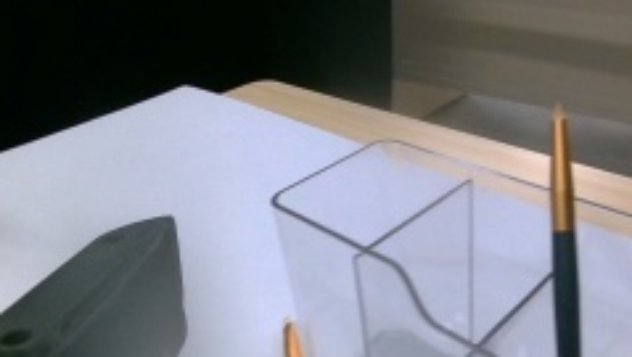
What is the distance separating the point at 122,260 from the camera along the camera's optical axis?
7.7 cm

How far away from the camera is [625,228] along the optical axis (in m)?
0.163

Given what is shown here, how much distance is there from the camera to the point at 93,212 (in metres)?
0.422

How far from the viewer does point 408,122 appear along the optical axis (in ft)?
1.771

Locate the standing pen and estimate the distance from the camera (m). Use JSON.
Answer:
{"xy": [561, 273], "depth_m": 0.167}

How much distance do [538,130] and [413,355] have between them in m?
1.749

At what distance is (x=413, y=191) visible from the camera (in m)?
0.223

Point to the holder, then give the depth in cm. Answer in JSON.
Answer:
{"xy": [456, 286], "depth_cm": 21.8}

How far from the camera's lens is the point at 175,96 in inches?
24.44

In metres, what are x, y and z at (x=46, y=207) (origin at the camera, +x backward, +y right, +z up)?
(-0.439, -0.194, -0.022)

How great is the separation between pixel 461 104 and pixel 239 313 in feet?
6.194

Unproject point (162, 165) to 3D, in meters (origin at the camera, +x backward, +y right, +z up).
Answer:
(-0.478, -0.121, 0.010)

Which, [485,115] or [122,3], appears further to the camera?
[485,115]

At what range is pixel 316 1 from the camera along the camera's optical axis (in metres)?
1.277

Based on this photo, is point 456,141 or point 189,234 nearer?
point 189,234

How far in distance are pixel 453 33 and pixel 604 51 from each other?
43.8cm

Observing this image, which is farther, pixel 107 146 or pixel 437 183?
pixel 107 146

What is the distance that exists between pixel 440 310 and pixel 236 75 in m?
1.111

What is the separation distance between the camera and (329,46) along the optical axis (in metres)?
1.330
